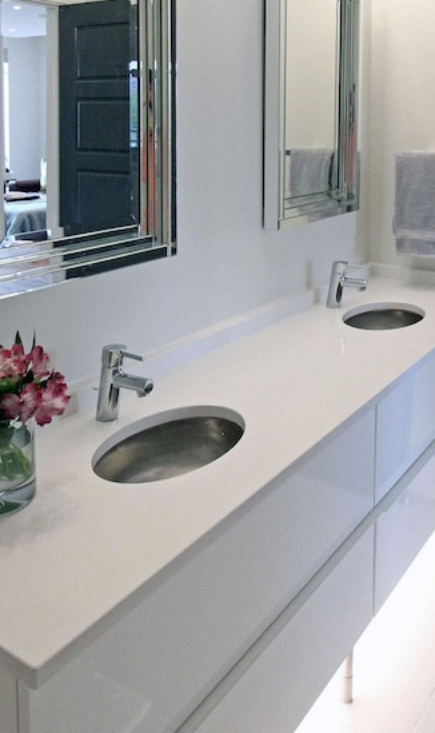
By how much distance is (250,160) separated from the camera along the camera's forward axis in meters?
2.25

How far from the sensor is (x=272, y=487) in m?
1.47

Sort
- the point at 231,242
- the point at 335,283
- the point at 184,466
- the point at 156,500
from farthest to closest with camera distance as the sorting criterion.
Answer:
the point at 335,283 → the point at 231,242 → the point at 184,466 → the point at 156,500

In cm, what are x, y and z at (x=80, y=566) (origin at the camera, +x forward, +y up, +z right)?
(121, -28, -19)

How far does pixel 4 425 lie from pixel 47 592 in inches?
10.4

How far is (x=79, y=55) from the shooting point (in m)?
1.62

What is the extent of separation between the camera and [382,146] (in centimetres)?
296

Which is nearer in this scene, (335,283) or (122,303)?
(122,303)

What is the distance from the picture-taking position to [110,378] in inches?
66.7

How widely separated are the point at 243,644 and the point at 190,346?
79cm

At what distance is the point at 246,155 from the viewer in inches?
87.8

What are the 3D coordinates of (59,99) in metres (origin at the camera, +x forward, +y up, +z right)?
(1.59, 0.52, -0.31)

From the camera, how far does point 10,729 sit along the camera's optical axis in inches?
42.8

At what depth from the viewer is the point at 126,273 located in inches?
73.4

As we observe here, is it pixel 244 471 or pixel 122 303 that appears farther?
pixel 122 303

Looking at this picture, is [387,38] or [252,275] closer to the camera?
[252,275]

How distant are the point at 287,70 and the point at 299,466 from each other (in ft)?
4.21

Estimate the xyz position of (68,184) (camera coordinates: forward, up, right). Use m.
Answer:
(1.65, 0.37, -0.30)

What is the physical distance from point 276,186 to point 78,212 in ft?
2.62

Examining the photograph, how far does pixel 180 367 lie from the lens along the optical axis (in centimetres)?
204

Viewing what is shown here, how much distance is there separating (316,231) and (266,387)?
948 mm

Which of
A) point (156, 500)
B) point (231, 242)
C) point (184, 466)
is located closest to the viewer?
point (156, 500)

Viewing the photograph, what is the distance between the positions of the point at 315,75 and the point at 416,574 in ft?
5.30
